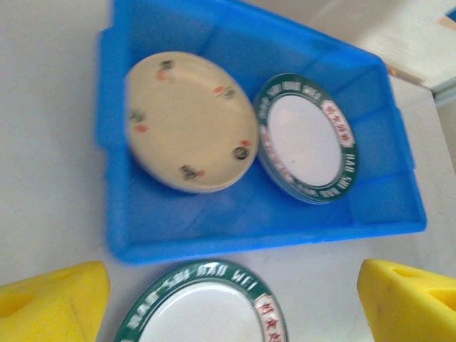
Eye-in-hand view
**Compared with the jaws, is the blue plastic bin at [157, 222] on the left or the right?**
Left.

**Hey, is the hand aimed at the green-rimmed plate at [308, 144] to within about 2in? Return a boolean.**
False

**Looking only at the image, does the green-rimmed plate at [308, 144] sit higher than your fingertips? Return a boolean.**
True.

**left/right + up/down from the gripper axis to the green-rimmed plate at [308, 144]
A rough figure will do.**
0.10m to the right and 0.06m down.

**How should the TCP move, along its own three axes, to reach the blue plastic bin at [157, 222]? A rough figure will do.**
0.07m to the left, 0.09m down and 0.15m forward.

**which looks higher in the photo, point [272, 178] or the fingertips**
Point [272, 178].

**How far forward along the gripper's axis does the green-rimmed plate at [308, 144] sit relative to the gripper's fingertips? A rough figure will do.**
About 0.29m.

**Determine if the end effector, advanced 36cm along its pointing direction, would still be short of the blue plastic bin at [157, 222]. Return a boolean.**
False

